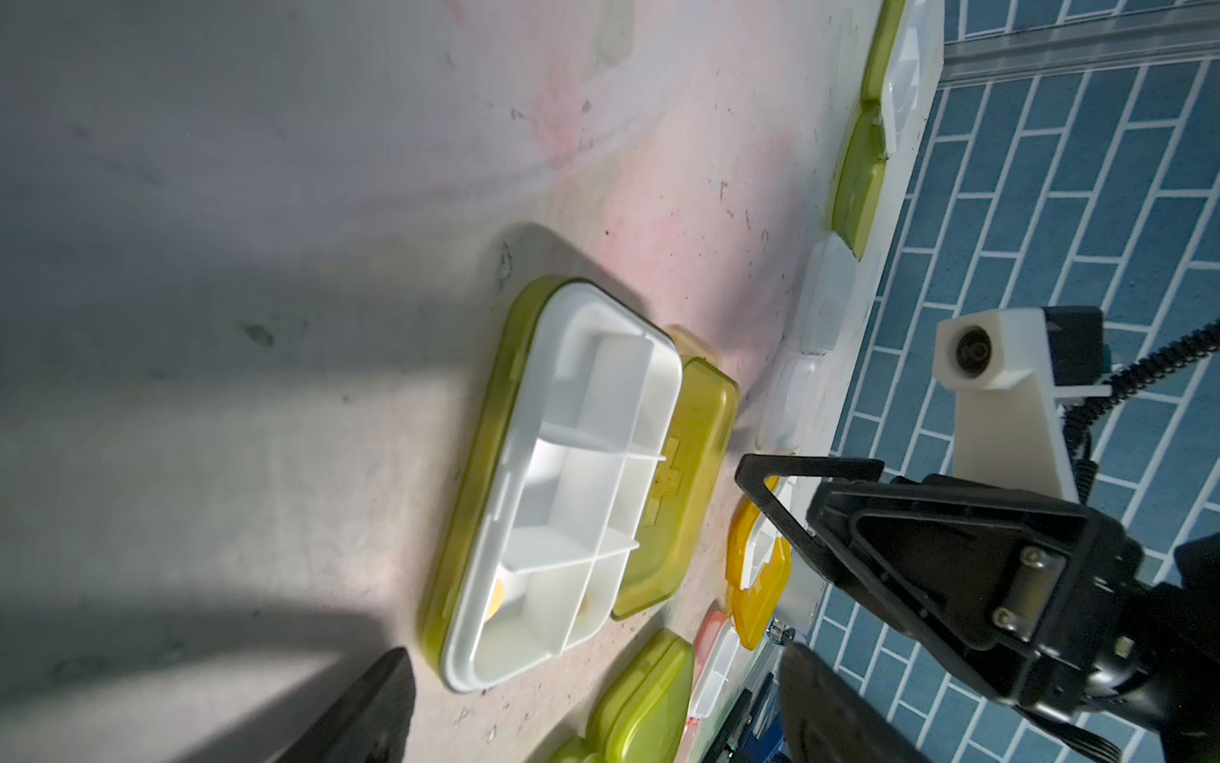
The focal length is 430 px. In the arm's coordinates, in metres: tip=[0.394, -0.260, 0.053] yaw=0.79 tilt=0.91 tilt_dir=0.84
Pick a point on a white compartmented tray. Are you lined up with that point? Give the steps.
White compartmented tray: at (603, 358)
Spot straight below the gripper: (506, 584)
Gap right in the picture: about 0.033 m
Gap up in the picture: about 0.050 m
Picture right, in the arm's axes = (cos(yaw), sin(yaw)) = (cos(0.79), sin(0.79)) = (0.704, 0.710)
Picture up, in the arm's axes = (-sin(yaw), cos(yaw)) = (-0.710, 0.704)
Move = gap right * picture right + gap up * picture up = 0.033 * (0.704, 0.710) + 0.050 * (-0.710, 0.704) = (-0.012, 0.059) m
New position = tip + move = (0.394, -0.260) + (-0.012, 0.059) = (0.382, -0.201) m
Length of the move = sqrt((-0.012)^2 + 0.059^2) = 0.060 m
Lined up (within 0.02 m)? 0.060 >= 0.02, so no
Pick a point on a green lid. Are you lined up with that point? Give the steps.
Green lid: at (858, 197)
Spot straight below the gripper: (506, 584)
Gap right in the picture: about 0.319 m
Gap up in the picture: about 0.088 m
Picture right, in the arm's axes = (cos(yaw), sin(yaw)) = (cos(0.79), sin(0.79)) = (0.704, 0.710)
Picture up, in the arm's axes = (-sin(yaw), cos(yaw)) = (-0.710, 0.704)
Move = gap right * picture right + gap up * picture up = 0.319 * (0.704, 0.710) + 0.088 * (-0.710, 0.704) = (0.162, 0.288) m
New position = tip + move = (0.394, -0.260) + (0.162, 0.288) = (0.556, 0.028) m
Length of the move = sqrt(0.162^2 + 0.288^2) = 0.330 m
Lined up (within 0.02 m)? 0.330 >= 0.02, so no
